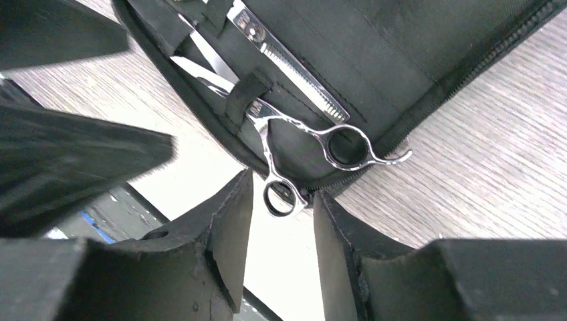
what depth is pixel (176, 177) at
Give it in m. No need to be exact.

0.22 m.

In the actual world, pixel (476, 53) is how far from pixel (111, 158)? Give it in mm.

161 mm.

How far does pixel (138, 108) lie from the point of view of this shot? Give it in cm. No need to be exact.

23 cm.

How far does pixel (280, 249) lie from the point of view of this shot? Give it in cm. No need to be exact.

20 cm.

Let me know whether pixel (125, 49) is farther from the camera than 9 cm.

Yes.

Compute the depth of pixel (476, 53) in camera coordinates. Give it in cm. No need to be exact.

13 cm.

